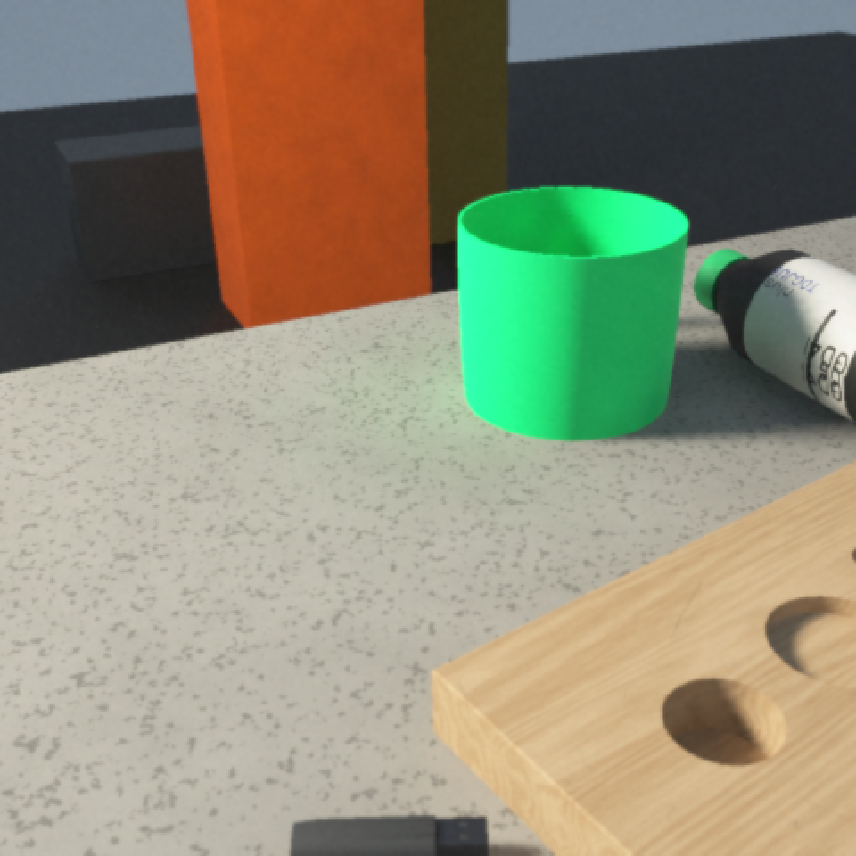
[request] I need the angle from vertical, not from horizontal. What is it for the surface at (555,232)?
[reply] 0 degrees
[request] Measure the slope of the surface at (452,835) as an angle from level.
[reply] 1 degree
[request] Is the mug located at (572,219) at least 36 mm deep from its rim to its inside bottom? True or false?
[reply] true
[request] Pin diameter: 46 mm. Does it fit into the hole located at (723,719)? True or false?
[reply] false
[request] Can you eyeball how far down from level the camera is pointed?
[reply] 28 degrees
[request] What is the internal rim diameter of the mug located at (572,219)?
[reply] 89 mm
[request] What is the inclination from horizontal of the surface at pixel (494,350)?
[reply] 88 degrees
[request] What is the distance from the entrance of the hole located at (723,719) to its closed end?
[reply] 18 mm
